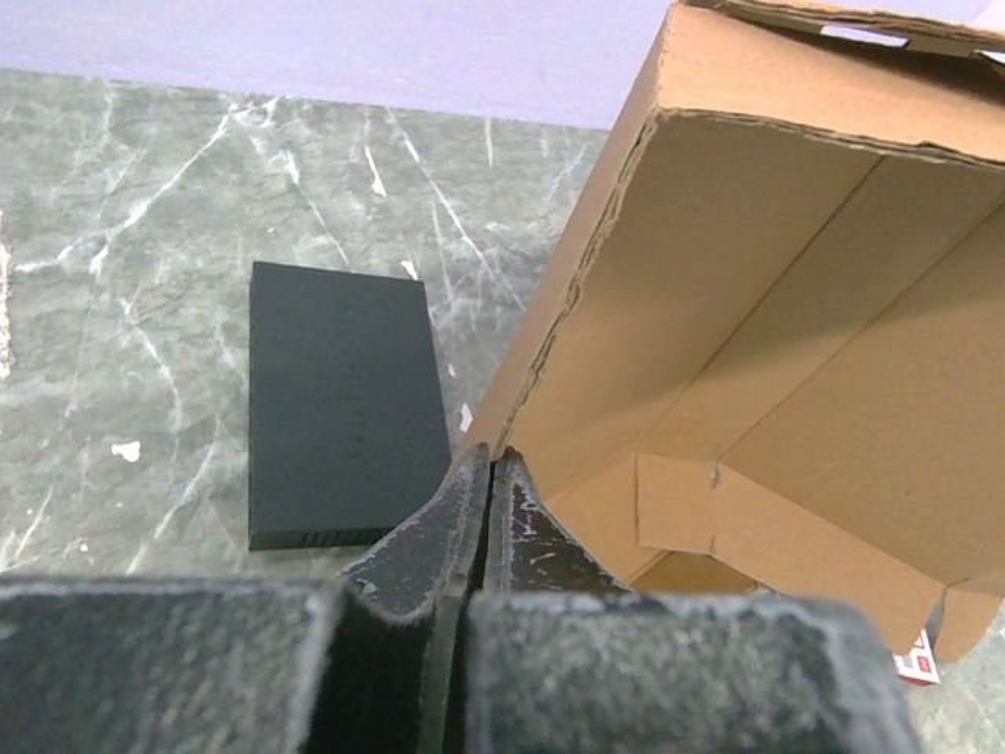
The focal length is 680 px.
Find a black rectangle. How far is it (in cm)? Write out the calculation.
Location: (349, 435)
Edges: (250, 406), (442, 406)
Size in the image = 442 − 250 = 192 px
Real size ≈ 9.8 cm
Depth = focal length × real size / size in the image = 680 × 9.8 / 192 = 34.7 cm
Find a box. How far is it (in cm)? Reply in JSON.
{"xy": [844, 384], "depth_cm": 34.1}
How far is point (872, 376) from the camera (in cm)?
32.9
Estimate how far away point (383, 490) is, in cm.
33.5
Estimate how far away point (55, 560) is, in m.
0.283
